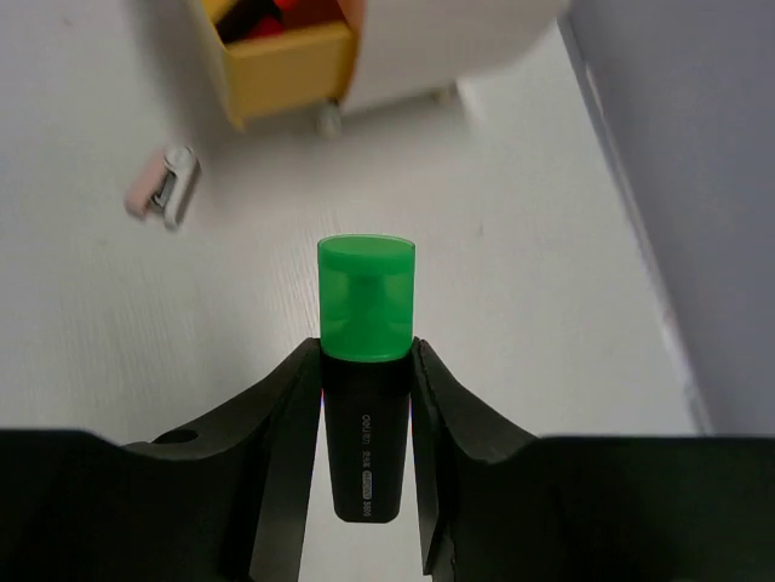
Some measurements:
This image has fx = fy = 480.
Estimate the distance from the camera to the green-capped marker at pixel column 367, row 269. Measure in centimetres. Roughly is fine. Answer: 12
Is the green-capped marker at pixel column 367, row 269's width under 5 centimeters? Yes or no? Answer: Yes
